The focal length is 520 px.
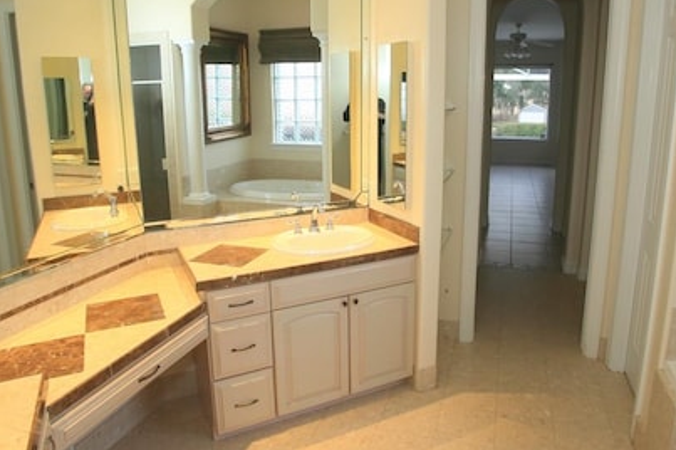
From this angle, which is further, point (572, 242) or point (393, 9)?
point (572, 242)

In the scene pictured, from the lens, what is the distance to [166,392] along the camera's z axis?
2.77 metres

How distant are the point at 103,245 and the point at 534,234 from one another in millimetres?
4540

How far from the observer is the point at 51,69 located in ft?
6.66

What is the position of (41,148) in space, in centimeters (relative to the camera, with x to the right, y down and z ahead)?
(-110, -29, 201)

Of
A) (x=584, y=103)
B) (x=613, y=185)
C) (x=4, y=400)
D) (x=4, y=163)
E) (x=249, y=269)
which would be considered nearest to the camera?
(x=4, y=400)

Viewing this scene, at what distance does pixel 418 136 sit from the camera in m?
2.49

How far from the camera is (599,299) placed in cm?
296

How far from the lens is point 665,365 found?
2.04 m

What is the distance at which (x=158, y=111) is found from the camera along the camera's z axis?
2484 mm

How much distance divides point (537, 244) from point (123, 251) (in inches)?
161

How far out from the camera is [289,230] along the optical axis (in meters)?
2.82

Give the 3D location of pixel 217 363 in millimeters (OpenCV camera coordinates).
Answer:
(-505, 581, 2290)

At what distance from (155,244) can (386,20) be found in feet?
5.25

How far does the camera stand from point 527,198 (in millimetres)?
7614

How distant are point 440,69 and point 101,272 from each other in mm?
1743

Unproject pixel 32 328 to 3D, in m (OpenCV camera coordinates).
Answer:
(-1.09, 0.36, 1.97)

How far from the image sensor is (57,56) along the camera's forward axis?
206 centimetres

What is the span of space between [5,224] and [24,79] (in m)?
0.52

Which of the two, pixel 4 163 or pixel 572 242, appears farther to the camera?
pixel 572 242

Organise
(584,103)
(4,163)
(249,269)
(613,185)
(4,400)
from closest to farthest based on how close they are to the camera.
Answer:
(4,400) → (4,163) → (249,269) → (613,185) → (584,103)

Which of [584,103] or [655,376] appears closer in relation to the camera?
[655,376]

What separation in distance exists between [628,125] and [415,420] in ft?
6.15
